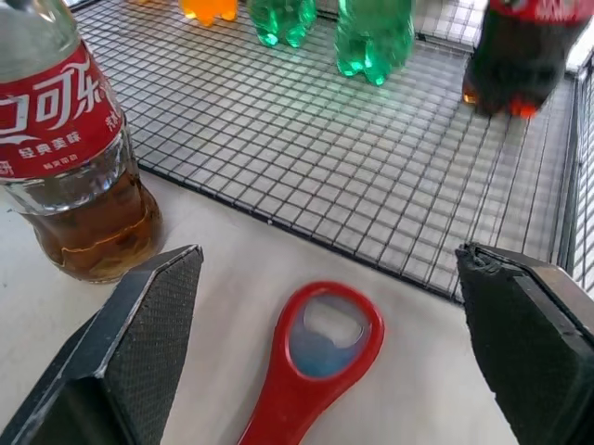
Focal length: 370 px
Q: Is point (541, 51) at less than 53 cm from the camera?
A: Yes.
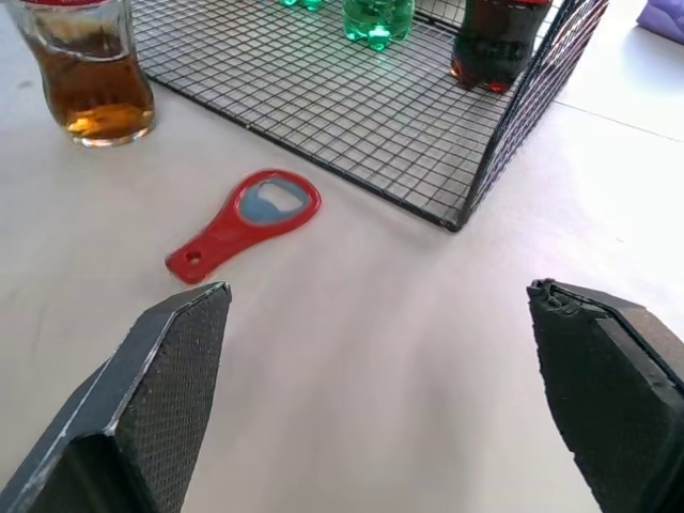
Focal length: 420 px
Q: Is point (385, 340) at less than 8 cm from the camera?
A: No.
